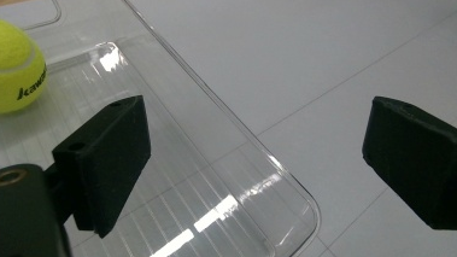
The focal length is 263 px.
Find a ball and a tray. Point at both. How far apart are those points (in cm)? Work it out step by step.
Ball: at (9, 64), depth ≈ 16.9 cm
Tray: at (184, 169), depth ≈ 18.4 cm
Gap in the image plane ≈ 13.1 cm
Depth gap = 18.4 - 16.9 = 1.5 cm
Distance = √(gap in the image plane² + depth gap²) = √(13.1² + 1.5²) = 13.2 cm
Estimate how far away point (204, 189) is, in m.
0.176
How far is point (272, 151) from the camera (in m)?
0.200
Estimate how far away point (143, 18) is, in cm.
28.9
